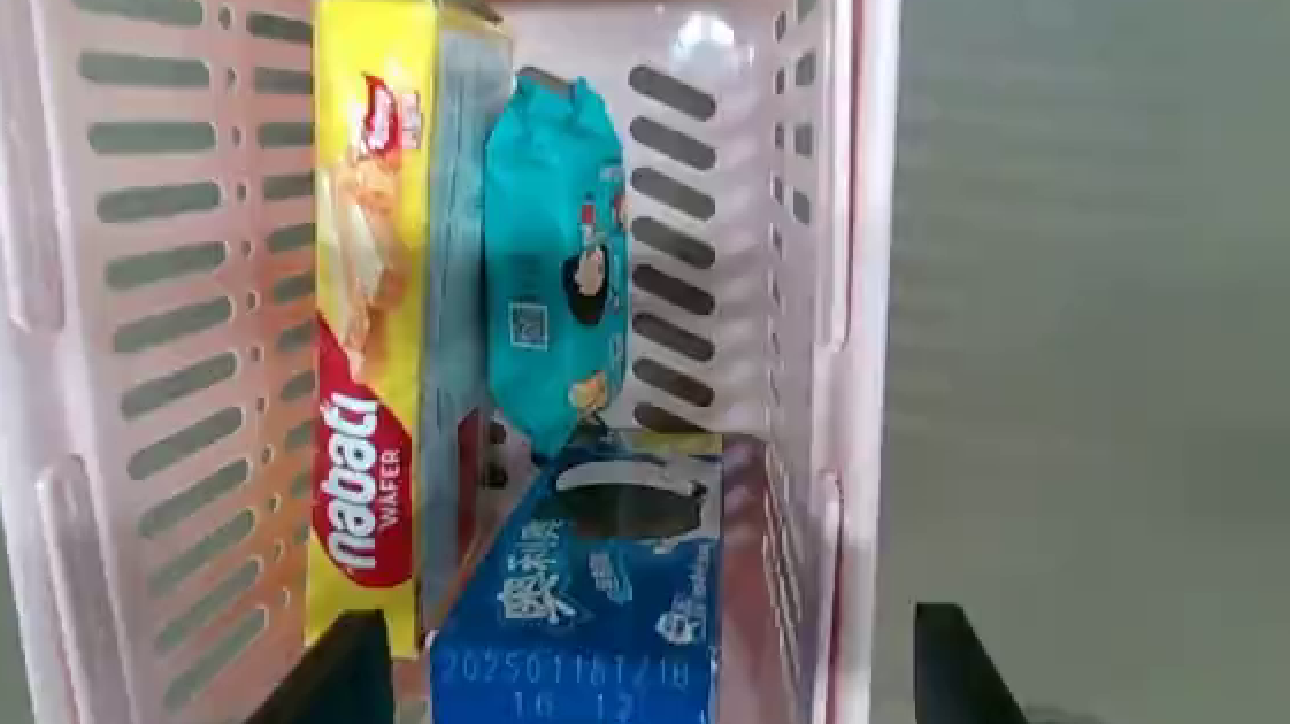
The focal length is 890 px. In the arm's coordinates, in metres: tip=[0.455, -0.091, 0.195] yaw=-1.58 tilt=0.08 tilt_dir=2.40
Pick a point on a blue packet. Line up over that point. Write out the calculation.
Blue packet: pixel (580, 665)
Spot straight below the gripper: (714, 358)
Offset right in the image ≈ -0.018 m
Offset up in the image ≈ -0.021 m
Image right, in the arm's axes = (cos(yaw), sin(yaw)) = (cos(-1.58), sin(-1.58)) = (-0.009, -1.000)
Image up, in the arm's axes = (-sin(yaw), cos(yaw)) = (1.000, -0.009)
Move = offset right × image right + offset up × image up = -0.018 × (-0.009, -1.000) + (-0.021) × (1.000, -0.009) = (-0.021, 0.018) m
New position = tip + move = (0.455, -0.091) + (-0.021, 0.018) = (0.434, -0.073) m
Length of the move = √((-0.021)² + 0.018²) = 0.028 m
Lined up before the move (within 0.02 m)? 0.028 ≥ 0.02, so no
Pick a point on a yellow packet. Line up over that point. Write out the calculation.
Yellow packet: pixel (373, 366)
Spot straight below the gripper: (714, 358)
Offset right in the image ≈ -0.090 m
Offset up in the image ≈ 0.020 m
Image right, in the arm's axes = (cos(yaw), sin(yaw)) = (cos(-1.58), sin(-1.58)) = (-0.009, -1.000)
Image up, in the arm's axes = (-sin(yaw), cos(yaw)) = (1.000, -0.009)
Move = offset right × image right + offset up × image up = -0.090 × (-0.009, -1.000) + 0.020 × (1.000, -0.009) = (0.021, 0.090) m
New position = tip + move = (0.455, -0.091) + (0.021, 0.090) = (0.476, -0.001) m
Length of the move = √(0.021² + 0.090²) = 0.092 m
Lined up before the move (within 0.02 m)? 0.092 ≥ 0.02, so no
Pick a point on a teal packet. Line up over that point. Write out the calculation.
Teal packet: pixel (557, 286)
Spot straight below the gripper: (714, 358)
Offset right in the image ≈ -0.048 m
Offset up in the image ≈ 0.036 m
Image right, in the arm's axes = (cos(yaw), sin(yaw)) = (cos(-1.58), sin(-1.58)) = (-0.009, -1.000)
Image up, in the arm's axes = (-sin(yaw), cos(yaw)) = (1.000, -0.009)
Move = offset right × image right + offset up × image up = -0.048 × (-0.009, -1.000) + 0.036 × (1.000, -0.009) = (0.036, 0.048) m
New position = tip + move = (0.455, -0.091) + (0.036, 0.048) = (0.491, -0.043) m
Length of the move = √(0.036² + 0.048²) = 0.060 m
Lined up before the move (within 0.02 m)? 0.060 ≥ 0.02, so no
